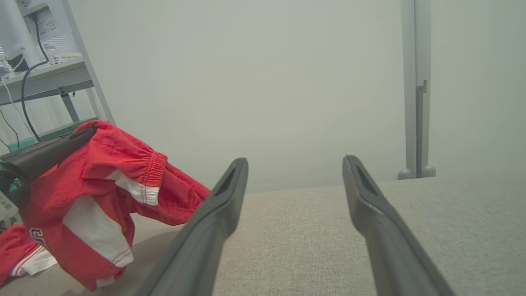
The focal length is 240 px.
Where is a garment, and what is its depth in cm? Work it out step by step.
Location: (105, 181)
Endpoints: (58, 263), (153, 150)
Apparent size = √((153 - 58)² + (263 - 150)²) = 148 px
True size ≈ 14.8 cm
Distance from the camera = focal length × true size / apparent size = 240 × 14.8 / 148 = 24.0 cm
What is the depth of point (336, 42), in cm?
63.1
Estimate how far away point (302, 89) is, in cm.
68.8
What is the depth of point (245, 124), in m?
0.751
